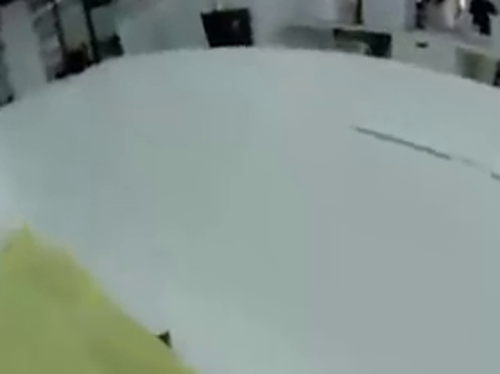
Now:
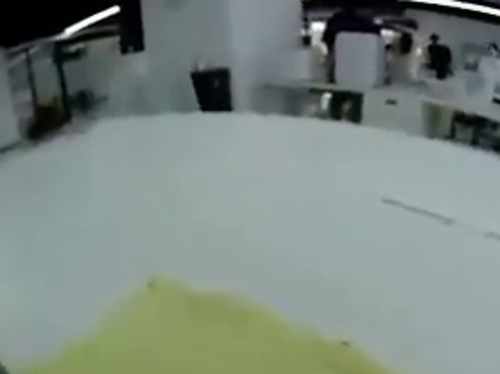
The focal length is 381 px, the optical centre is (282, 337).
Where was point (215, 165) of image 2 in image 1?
[171, 99]
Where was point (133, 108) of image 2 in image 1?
[146, 49]
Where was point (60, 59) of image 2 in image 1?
[88, 7]
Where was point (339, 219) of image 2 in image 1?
[274, 150]
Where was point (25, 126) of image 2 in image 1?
[53, 71]
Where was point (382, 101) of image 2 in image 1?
[412, 43]
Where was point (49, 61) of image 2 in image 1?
[77, 9]
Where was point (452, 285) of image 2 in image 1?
[404, 245]
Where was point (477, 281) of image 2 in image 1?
[452, 243]
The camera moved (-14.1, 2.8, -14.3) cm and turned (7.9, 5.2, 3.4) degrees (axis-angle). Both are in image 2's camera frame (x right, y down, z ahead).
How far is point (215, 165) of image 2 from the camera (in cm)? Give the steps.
In image 1: (171, 99)
Lens distortion: too large to triangulate
Depth ≈ 77.2 cm
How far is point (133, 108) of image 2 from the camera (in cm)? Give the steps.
In image 1: (146, 49)
Lens distortion: too large to triangulate
Depth ≈ 290.0 cm
